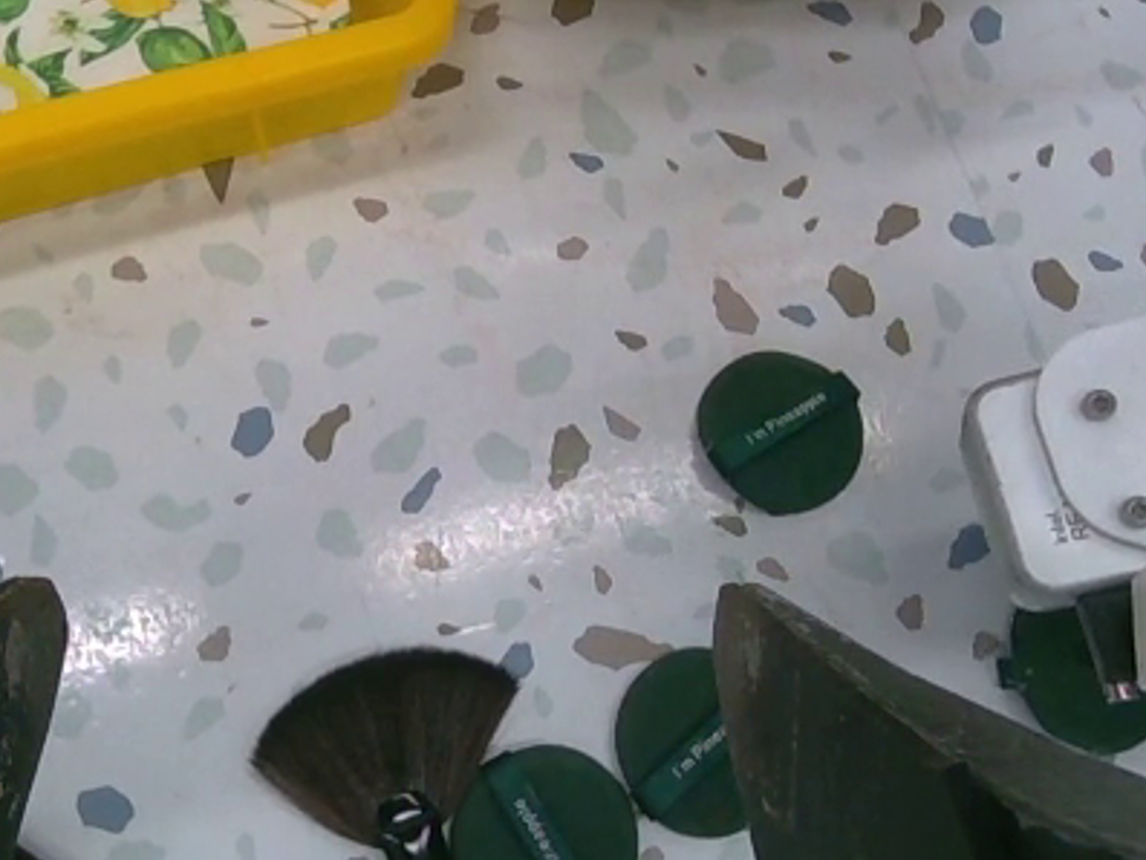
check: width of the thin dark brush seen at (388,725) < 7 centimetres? Yes.
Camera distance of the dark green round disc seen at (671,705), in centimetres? 32.3 centimetres.
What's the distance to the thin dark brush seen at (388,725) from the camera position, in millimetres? 309 millimetres.
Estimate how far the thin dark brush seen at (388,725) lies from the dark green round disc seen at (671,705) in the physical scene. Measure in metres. 0.082 metres.
